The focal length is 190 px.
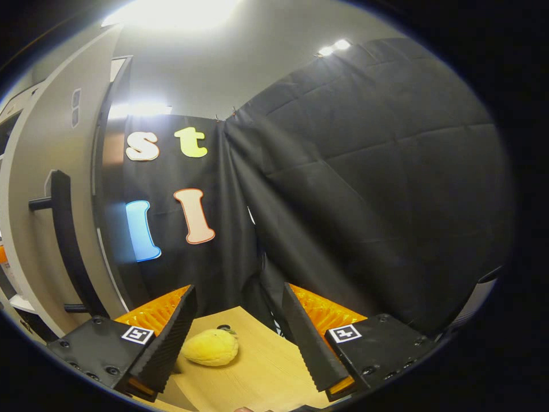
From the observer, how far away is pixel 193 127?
1038 millimetres

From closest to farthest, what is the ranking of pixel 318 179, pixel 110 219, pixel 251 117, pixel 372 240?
pixel 110 219 → pixel 372 240 → pixel 318 179 → pixel 251 117

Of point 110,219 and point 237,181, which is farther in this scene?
point 237,181

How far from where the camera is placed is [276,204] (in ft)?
2.811

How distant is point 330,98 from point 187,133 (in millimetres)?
875

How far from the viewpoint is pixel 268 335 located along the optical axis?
1.725ft

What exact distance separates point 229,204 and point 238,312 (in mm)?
646

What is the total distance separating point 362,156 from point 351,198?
6.47 inches

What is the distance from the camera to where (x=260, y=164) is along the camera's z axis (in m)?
0.913

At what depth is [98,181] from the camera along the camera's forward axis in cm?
19.6

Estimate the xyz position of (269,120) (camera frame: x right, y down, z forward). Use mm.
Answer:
(-7, -504, 860)

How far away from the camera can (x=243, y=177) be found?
995 millimetres

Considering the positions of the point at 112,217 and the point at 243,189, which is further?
the point at 243,189

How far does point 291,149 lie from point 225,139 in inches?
23.95

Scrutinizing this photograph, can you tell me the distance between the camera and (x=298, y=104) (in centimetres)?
72.0

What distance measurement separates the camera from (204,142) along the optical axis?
1048 millimetres

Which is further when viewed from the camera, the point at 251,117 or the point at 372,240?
the point at 251,117

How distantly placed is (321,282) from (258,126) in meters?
0.917

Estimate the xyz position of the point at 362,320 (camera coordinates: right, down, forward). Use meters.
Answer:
(0.052, 0.068, 0.072)

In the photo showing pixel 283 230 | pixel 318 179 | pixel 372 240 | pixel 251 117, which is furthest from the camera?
pixel 251 117

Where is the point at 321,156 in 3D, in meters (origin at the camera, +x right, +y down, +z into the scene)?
(0.185, -0.213, 0.667)

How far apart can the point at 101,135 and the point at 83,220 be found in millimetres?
179

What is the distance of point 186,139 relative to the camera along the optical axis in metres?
0.959
